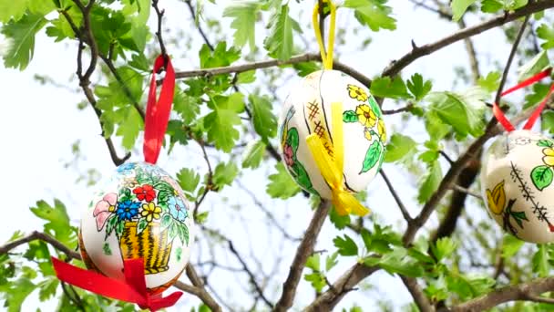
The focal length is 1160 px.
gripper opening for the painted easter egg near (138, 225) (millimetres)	49
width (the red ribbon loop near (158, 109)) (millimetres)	11
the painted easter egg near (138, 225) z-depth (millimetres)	492
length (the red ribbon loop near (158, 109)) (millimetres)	49
